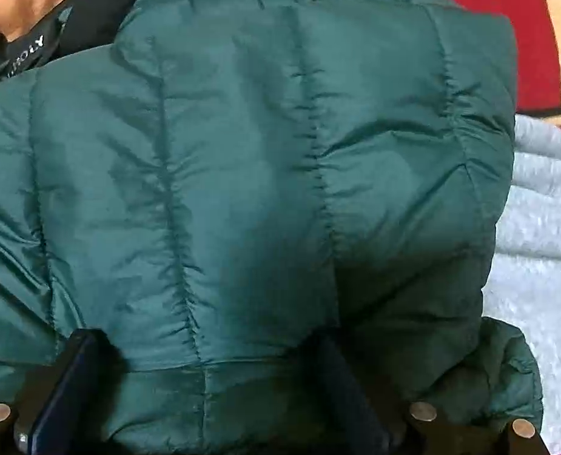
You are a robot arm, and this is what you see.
Estimate how far from the lens the surface at column 406, row 226 is.
A) 102 millimeters
B) 172 millimeters
Answer: A
Does the surface at column 79, row 224 sit beyond the 220 millimeters mark from the camera?
A) Yes
B) No
Answer: B
What's the distance to the surface at column 75, row 63 from the camera position?
A) 52 millimeters
B) 105 millimeters
Answer: B
